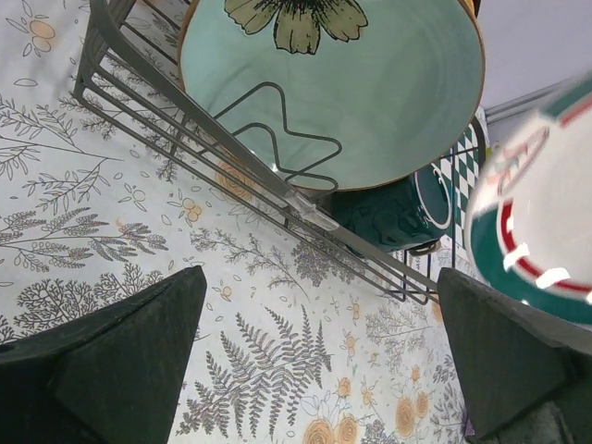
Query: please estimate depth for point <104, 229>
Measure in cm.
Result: Around 25.6cm
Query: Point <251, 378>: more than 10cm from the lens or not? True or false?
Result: True
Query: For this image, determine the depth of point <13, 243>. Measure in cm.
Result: Around 22.1cm
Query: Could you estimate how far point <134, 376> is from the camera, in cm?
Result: Around 9.7cm
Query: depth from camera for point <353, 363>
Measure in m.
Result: Around 0.396m
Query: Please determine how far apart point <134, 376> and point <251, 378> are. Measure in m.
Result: Around 0.226m
